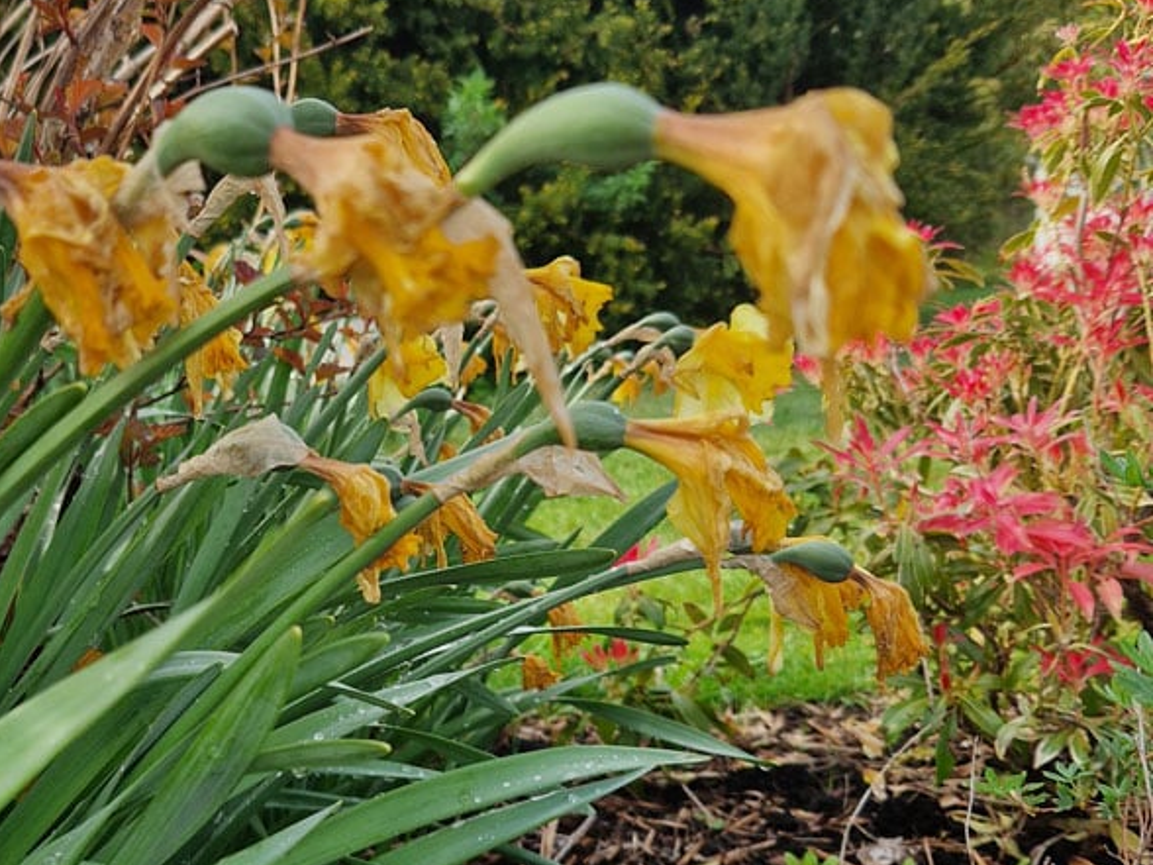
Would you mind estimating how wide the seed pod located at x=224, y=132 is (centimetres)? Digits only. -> 1.0
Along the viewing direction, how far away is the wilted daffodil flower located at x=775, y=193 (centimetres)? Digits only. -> 20.3
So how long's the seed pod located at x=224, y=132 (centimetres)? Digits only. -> 1.7
